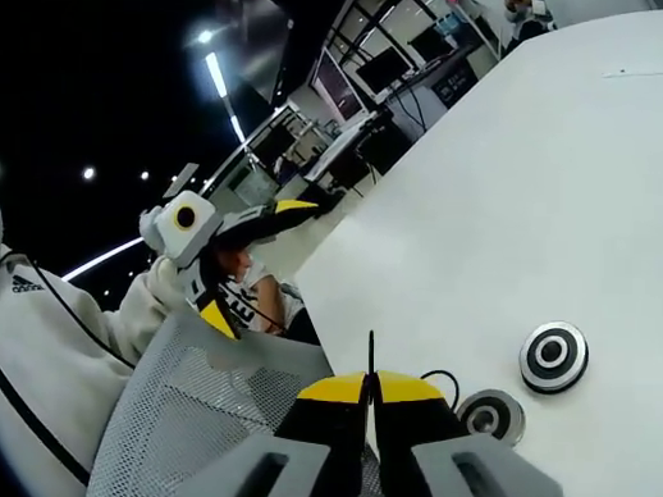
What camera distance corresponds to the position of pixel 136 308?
29.7cm

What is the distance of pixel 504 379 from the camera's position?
0.430 ft

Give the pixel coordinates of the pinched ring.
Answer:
[370,350]

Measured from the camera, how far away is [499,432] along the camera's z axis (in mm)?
97

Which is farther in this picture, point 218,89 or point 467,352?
point 218,89

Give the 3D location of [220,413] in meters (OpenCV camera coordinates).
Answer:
(-0.106, 0.151, 0.202)

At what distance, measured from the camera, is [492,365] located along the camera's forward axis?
14.6 cm

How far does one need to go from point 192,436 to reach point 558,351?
273 millimetres

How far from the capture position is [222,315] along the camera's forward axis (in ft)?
0.72

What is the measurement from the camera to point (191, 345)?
0.819 feet

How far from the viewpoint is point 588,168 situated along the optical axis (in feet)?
0.53

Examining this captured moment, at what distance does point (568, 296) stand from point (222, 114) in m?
5.12

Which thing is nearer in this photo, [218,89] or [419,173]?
[419,173]

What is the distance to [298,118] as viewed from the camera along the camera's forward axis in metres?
4.96

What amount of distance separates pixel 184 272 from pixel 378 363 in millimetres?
229

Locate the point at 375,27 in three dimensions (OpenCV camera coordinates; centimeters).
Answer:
(59.3, -352.6, 322.6)

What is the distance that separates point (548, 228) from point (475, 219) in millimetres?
92

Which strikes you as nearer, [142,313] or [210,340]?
[210,340]
